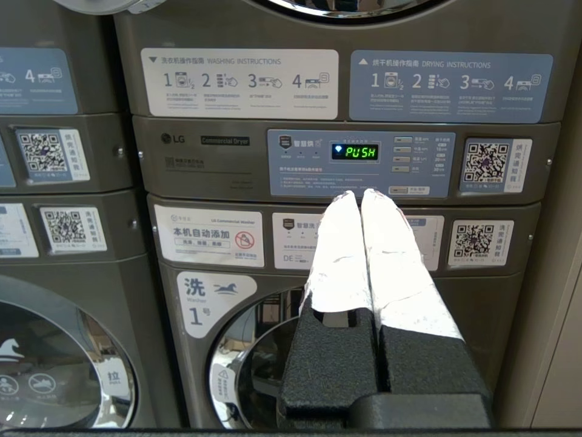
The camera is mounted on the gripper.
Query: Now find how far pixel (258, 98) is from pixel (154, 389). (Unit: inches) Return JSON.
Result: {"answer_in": 27.2}
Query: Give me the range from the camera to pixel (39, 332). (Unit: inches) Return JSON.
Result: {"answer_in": 33.3}
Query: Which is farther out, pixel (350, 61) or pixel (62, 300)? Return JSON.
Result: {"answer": "pixel (62, 300)"}
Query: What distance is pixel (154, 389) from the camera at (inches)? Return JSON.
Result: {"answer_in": 35.5}
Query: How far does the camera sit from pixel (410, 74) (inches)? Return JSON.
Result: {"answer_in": 21.2}
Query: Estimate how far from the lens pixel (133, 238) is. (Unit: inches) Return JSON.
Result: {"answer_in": 30.0}
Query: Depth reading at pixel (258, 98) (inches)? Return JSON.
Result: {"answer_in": 22.9}
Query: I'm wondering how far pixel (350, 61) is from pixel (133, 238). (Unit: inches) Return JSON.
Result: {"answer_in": 19.8}
